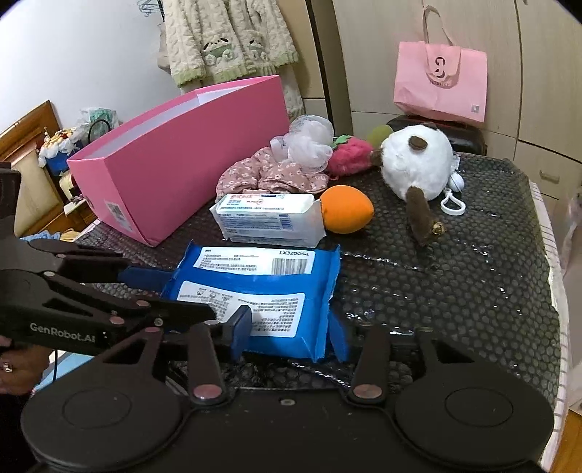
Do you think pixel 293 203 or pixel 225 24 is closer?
pixel 293 203

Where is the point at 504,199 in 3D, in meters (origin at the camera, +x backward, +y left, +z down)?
(-0.214, -0.230, -0.057)

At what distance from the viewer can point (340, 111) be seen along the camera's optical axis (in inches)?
42.41

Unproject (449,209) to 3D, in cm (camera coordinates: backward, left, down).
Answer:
(-21.9, -15.2, -4.1)

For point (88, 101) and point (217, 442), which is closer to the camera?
point (217, 442)

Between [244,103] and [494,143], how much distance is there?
0.948 meters

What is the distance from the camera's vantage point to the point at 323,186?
0.270 metres

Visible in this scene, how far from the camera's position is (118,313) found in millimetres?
112

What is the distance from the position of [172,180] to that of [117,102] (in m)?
1.397

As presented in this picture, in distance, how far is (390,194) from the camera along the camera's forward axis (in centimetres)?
25.5

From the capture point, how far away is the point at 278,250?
0.190 m

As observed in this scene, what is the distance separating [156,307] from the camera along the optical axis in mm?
134

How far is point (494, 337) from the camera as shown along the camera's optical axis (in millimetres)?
125

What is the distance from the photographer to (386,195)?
0.256 meters

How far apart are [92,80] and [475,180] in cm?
164.8

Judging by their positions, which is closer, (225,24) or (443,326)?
(443,326)

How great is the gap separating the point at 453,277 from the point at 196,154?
27.4 centimetres

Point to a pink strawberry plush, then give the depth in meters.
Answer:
[349, 156], 0.275 meters
